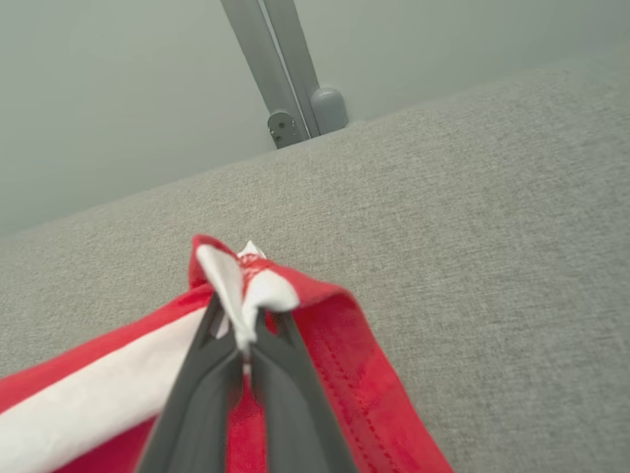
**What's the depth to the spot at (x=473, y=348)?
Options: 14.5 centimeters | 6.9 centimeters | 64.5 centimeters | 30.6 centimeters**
14.5 centimeters

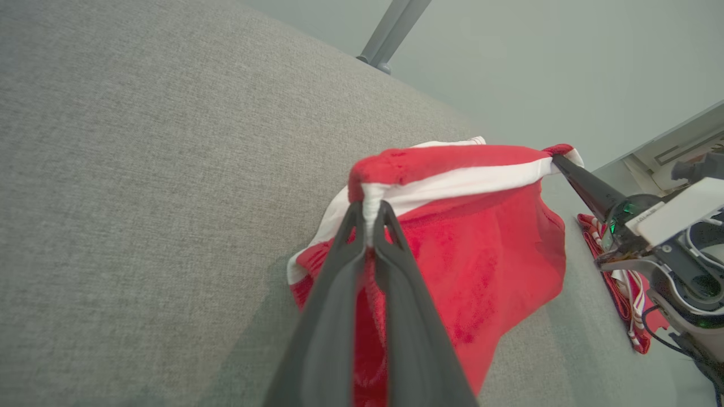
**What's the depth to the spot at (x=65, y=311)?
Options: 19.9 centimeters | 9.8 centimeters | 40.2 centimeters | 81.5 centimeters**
9.8 centimeters

